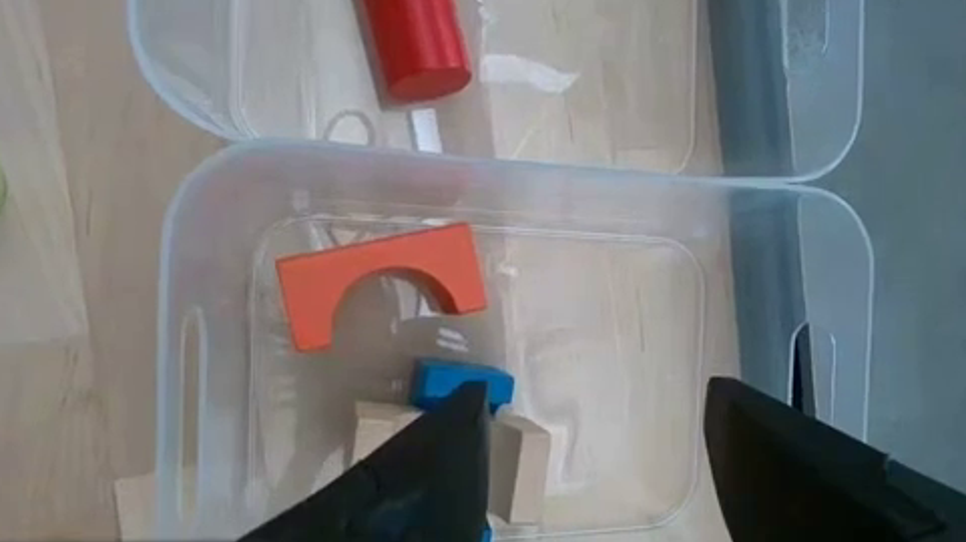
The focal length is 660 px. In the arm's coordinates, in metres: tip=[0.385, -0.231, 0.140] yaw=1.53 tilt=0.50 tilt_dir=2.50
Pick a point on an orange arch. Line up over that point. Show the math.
Orange arch: pixel (432, 255)
Spot straight below the gripper: (446, 379)
Error right in the picture ≈ -0.012 m
Error up in the picture ≈ 0.041 m
Picture right, in the arm's axes = (cos(yaw), sin(yaw)) = (cos(1.53), sin(1.53)) = (0.041, 0.999)
Picture up, in the arm's axes = (-sin(yaw), cos(yaw)) = (-0.999, 0.041)
Move = error right × picture right + error up × picture up = -0.012 × (0.041, 0.999) + 0.041 × (-0.999, 0.041) = (-0.041, -0.010) m
New position = tip + move = (0.385, -0.231) + (-0.041, -0.010) = (0.344, -0.241) m
Distance to move = √((-0.041)² + (-0.010)²) = 0.042 m
Lined up already (within 0.02 m)? 0.042 ≥ 0.02, so no
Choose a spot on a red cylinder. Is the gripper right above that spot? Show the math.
Red cylinder: pixel (422, 39)
Spot straight below the gripper: (446, 379)
Error right in the picture ≈ -0.016 m
Error up in the picture ≈ 0.110 m
Picture right, in the arm's axes = (cos(yaw), sin(yaw)) = (cos(1.53), sin(1.53)) = (0.041, 0.999)
Picture up, in the arm's axes = (-sin(yaw), cos(yaw)) = (-0.999, 0.041)
Move = error right × picture right + error up × picture up = -0.016 × (0.041, 0.999) + 0.110 × (-0.999, 0.041) = (-0.111, -0.011) m
New position = tip + move = (0.385, -0.231) + (-0.111, -0.011) = (0.274, -0.242) m
Distance to move = √((-0.111)² + (-0.011)²) = 0.112 m
Lined up (within 0.02 m)? 0.112 ≥ 0.02, so no
